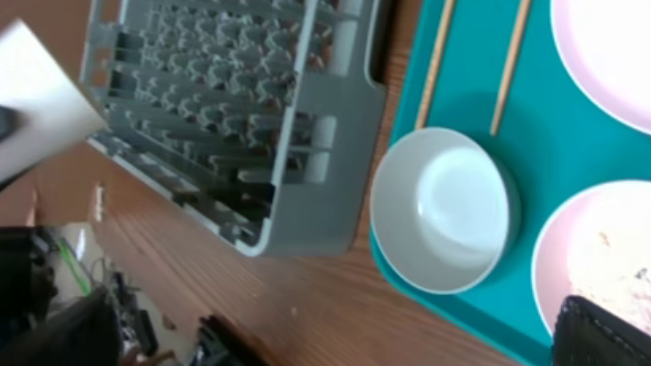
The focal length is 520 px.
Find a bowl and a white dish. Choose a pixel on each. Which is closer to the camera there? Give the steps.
Bowl: at (442, 189), depth: about 42.2 cm
White dish: at (643, 72), depth: about 32.4 cm
Depths: 32.4 < 42.2
Closer to the camera: white dish
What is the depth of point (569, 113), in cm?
36.0
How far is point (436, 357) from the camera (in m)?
0.426
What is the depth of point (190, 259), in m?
0.709
